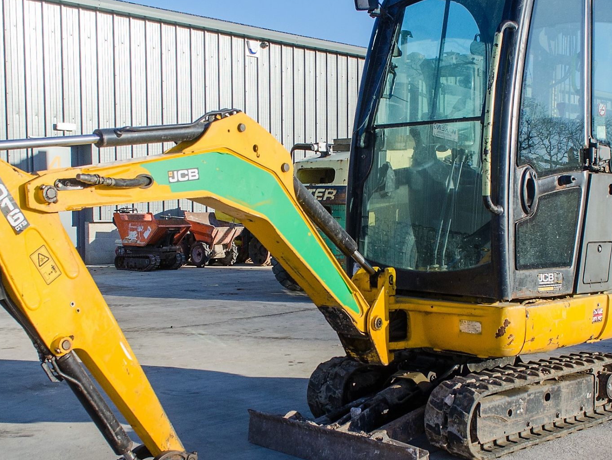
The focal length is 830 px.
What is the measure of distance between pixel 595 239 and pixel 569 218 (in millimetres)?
325

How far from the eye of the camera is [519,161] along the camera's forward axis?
4.82m

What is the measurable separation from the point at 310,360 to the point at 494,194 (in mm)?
3516

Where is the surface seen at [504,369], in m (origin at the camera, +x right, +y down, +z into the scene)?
(1.22, 0.85, 5.07)

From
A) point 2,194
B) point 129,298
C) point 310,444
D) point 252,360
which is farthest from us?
point 129,298

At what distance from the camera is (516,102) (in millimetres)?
4745

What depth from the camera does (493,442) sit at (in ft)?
15.9

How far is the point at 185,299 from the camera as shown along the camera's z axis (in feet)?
42.1

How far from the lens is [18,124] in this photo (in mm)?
18748

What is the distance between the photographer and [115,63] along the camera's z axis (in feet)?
66.9

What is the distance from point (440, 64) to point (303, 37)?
19.6m

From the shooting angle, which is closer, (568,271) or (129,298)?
(568,271)

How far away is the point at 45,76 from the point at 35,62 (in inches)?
15.0

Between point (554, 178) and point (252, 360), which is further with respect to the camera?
point (252, 360)

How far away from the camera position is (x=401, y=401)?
503 cm

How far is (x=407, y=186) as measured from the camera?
525 centimetres

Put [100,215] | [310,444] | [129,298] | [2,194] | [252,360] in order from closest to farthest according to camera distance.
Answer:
[2,194]
[310,444]
[252,360]
[129,298]
[100,215]

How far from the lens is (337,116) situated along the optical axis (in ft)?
84.4

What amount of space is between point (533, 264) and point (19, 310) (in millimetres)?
3015

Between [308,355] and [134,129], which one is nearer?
[134,129]

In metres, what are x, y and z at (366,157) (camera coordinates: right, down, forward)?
(0.40, -0.48, 5.46)

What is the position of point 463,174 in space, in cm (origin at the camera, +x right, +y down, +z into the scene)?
(94, -33, 497)

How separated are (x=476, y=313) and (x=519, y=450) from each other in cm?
95
